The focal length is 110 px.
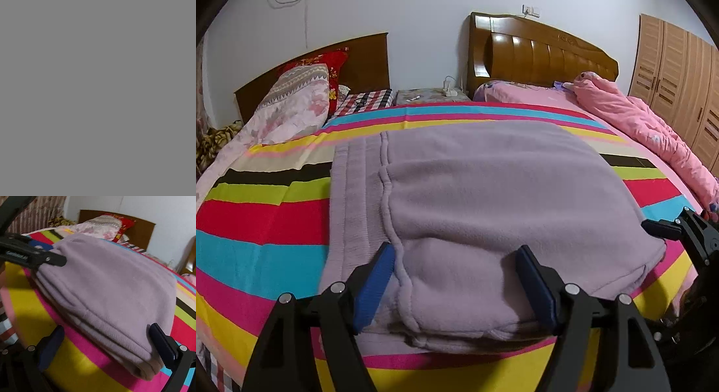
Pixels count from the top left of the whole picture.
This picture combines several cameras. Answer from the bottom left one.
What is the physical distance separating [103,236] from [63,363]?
119.9 cm

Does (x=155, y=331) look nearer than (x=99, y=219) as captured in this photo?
Yes

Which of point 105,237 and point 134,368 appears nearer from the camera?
point 134,368

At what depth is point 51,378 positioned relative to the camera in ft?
0.245

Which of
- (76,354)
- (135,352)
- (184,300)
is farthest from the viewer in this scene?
(184,300)

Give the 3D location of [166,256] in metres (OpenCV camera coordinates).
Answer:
(0.984, -0.562, 1.263)

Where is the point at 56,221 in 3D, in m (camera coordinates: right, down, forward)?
(-0.846, -1.427, 1.623)

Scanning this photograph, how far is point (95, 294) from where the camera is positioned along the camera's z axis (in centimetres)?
11.2

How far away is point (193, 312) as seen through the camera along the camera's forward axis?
19.7 cm

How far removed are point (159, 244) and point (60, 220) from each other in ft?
5.968

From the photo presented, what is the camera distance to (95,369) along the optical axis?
0.092m

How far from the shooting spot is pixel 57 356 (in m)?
0.096

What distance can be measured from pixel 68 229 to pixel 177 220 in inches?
57.04

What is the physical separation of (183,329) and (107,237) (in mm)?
1154

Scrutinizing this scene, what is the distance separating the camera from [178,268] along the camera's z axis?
1.206 m

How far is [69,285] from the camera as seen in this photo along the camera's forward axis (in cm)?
11.7

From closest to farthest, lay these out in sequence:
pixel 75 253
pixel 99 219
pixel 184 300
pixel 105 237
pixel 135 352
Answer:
1. pixel 135 352
2. pixel 75 253
3. pixel 184 300
4. pixel 105 237
5. pixel 99 219

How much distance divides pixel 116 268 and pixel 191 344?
19.6 cm

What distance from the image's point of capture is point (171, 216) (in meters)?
0.918

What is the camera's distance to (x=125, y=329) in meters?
0.089

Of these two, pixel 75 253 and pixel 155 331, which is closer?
pixel 155 331

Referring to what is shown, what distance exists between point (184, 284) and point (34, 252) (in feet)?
1.530

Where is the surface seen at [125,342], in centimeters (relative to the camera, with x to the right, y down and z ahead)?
(2.4, 4.3, 8.4)
